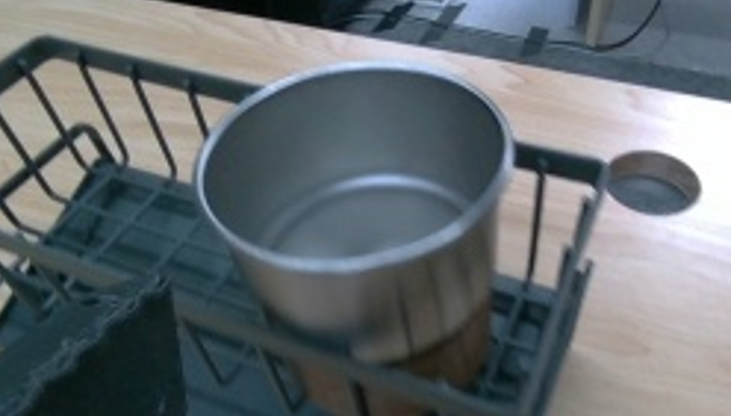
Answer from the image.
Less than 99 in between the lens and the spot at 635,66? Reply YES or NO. YES
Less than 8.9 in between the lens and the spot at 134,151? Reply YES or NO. NO
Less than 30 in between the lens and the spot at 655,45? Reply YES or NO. NO
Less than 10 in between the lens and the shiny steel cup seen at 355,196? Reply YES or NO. YES
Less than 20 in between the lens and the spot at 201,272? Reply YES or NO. YES
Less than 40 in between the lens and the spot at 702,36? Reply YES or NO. NO
